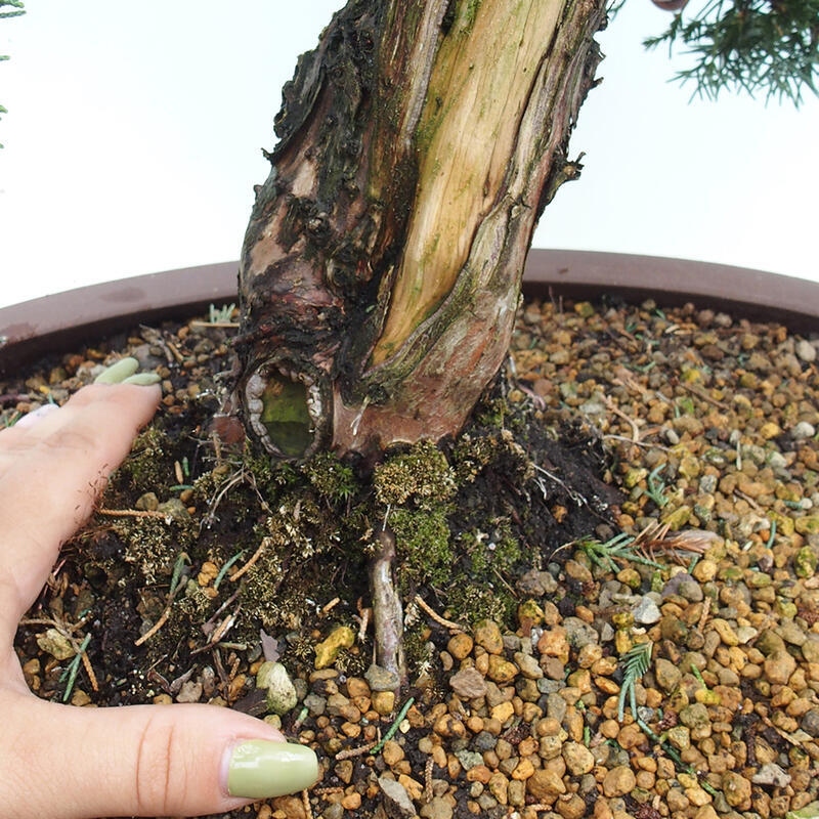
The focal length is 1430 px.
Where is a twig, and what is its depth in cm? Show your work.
Position in the image: (132, 513)
Opposite edges: (96, 511), (168, 515)
Apparent size = sqrt((168 - 96)^2 + (515 - 511)^2) = 72 px
Physical size: about 1.4 cm
Depth = focal length * physical size / apparent size = 1430 * 1.4 / 72 = 27.8 cm
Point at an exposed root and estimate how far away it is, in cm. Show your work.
Position in the image: (387, 607)
Opposite edges: (381, 529), (400, 681)
Apparent size = sqrt((400 - 381)^2 + (681 - 529)^2) = 153 px
Physical size: about 2.8 cm
Depth = focal length * physical size / apparent size = 1430 * 2.8 / 153 = 26.2 cm
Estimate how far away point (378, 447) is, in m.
0.26
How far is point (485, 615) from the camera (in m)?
0.27
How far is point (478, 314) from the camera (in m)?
0.25
